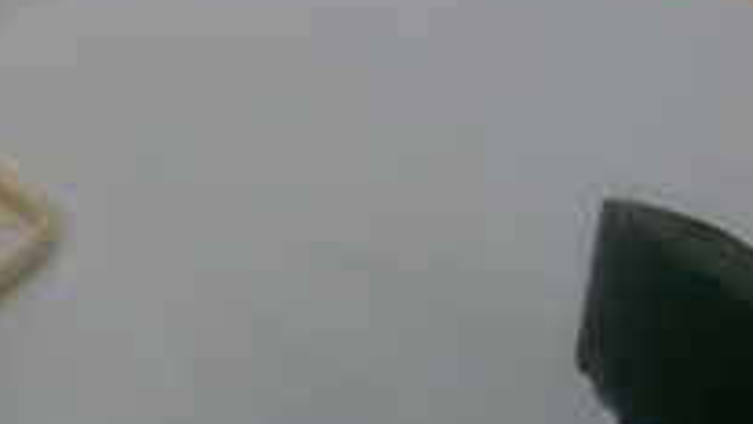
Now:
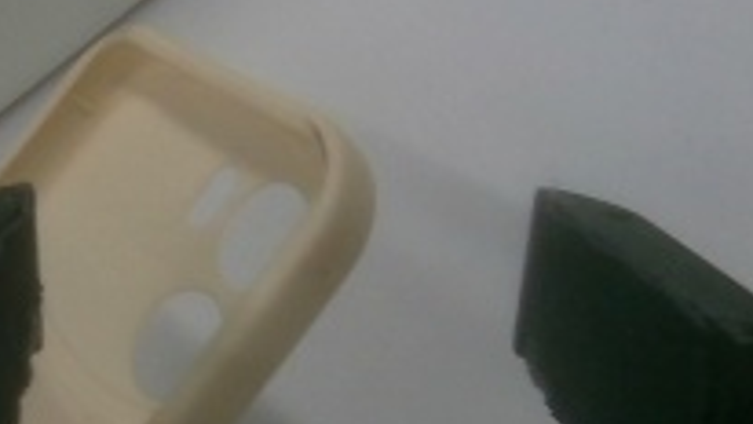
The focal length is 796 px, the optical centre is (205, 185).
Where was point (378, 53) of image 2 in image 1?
[127, 32]
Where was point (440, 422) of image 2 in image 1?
[131, 251]
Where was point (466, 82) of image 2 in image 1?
[184, 54]
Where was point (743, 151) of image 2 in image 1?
[346, 104]
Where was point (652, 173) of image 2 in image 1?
[291, 114]
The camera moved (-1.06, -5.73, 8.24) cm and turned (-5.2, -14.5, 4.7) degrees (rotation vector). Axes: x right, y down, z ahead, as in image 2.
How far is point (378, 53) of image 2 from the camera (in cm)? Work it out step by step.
Same point in image 1: (127, 32)
Lens distortion: small
Corrected for the turn = (127, 32) rotated by (5.2, 14.5, -4.7) degrees = (314, -47)
Parallax in y = -47 - 53 = -100 px
Pixels from centre = -47 - 185 = -232 px
Depth = (focal length × move down - pixels from centre × move ahead) / parallax = (796 × (-5.73) - (-232) × 8.24) / (-100) = (-4561.08 - (-1911.68)) / (-100) = -2649.4 / (-100) = 26.5 cm
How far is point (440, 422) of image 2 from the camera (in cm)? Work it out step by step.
Same point in image 1: (131, 251)
Lens distortion: small
Corrected for the turn = (131, 251) rotated by (5.2, 14.5, -4.7) degrees = (336, 176)
Parallax in y = 176 - 422 = -246 px
Pixels from centre = 176 - 185 = -9 px
Depth = (focal length × move down - pixels from centre × move ahead) / parallax = (796 × (-5.73) - (-9) × 8.24) / (-246) = (-4561.08 - (-74.16)) / (-246) = -4486.92 / (-246) = 18.2 cm
